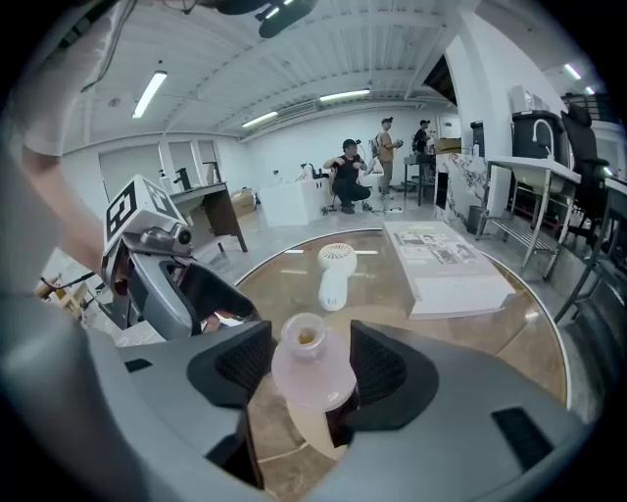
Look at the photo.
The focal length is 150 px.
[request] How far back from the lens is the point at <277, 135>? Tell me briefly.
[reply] Around 4.39 m.
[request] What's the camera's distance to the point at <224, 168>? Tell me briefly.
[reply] About 4.25 m.
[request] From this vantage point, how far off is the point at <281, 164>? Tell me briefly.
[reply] The point at <281, 164> sits about 4.87 m away.
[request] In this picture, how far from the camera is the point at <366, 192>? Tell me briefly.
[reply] Approximately 2.35 m.
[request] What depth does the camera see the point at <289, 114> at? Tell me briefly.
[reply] Roughly 3.59 m.
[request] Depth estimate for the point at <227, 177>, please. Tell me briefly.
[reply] It's about 4.43 m away.
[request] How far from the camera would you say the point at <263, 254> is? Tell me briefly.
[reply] Looks like 1.45 m.
